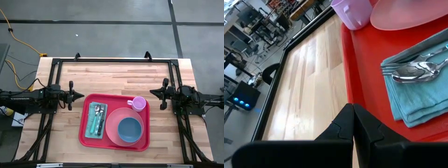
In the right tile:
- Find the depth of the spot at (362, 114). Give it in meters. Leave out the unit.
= 0.085
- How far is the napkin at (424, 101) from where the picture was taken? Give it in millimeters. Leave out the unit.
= 171
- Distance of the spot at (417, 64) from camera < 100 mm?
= no
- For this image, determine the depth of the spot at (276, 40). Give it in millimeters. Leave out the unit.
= 5175
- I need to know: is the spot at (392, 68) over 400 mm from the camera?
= no
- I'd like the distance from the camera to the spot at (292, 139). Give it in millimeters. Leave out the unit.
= 311
